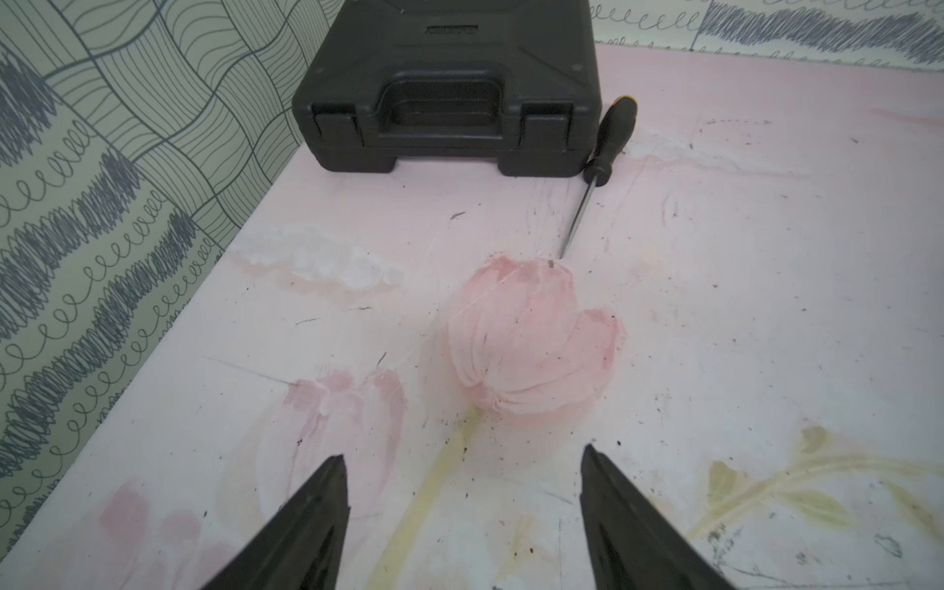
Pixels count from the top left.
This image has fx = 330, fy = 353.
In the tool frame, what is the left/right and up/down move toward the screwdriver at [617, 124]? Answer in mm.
Move 125mm to the right and 77mm up.
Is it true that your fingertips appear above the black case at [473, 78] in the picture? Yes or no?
No.
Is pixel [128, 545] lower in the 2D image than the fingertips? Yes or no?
Yes.
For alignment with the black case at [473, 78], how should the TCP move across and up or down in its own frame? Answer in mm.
Shift 7mm to the right and 106mm up.
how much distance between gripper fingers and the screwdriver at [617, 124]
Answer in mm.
I estimate 277mm.
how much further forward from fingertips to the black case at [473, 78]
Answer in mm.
224mm in the pointing direction.
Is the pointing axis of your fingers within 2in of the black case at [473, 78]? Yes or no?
no
